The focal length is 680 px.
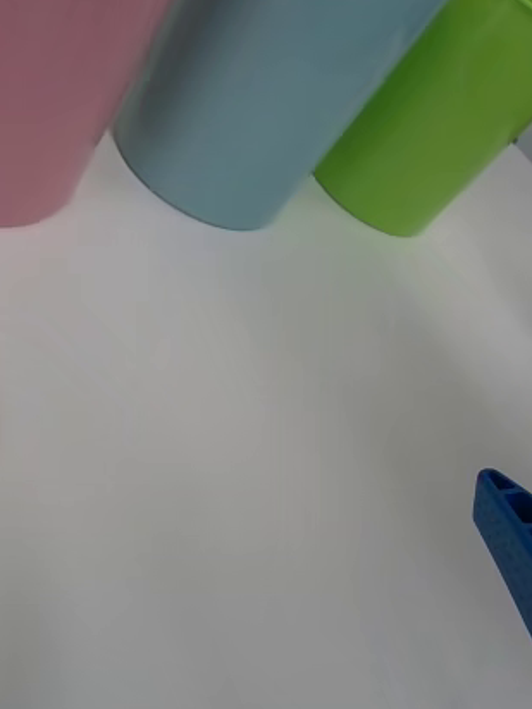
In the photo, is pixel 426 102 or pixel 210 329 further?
pixel 426 102

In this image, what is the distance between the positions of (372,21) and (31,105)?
20.3 centimetres

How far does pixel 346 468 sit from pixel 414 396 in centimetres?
11.1

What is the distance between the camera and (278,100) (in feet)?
1.385

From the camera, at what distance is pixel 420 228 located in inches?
25.71

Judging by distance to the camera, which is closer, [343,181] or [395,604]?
[395,604]

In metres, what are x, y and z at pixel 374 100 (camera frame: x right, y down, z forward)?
(0.093, -0.218, 0.569)

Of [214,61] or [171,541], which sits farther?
[214,61]

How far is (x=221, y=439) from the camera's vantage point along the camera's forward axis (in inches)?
14.74

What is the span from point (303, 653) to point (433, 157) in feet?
1.354

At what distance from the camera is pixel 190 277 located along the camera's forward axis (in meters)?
0.449

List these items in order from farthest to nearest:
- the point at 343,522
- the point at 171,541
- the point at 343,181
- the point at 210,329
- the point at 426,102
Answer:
1. the point at 343,181
2. the point at 426,102
3. the point at 210,329
4. the point at 343,522
5. the point at 171,541

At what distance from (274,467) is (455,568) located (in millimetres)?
128

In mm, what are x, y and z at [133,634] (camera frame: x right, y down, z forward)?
(-55, 115, 285)

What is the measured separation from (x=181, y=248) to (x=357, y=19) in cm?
18.4

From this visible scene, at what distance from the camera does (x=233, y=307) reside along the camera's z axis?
0.452 metres

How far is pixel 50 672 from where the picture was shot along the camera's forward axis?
25.9cm

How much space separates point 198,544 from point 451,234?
1.660 ft

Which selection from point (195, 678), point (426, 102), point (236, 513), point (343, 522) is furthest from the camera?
point (426, 102)

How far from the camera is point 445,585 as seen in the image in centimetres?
40.1

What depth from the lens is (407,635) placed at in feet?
1.198

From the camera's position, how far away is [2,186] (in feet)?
1.169

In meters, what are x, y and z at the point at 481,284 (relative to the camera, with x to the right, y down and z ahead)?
(0.214, -0.070, 0.681)
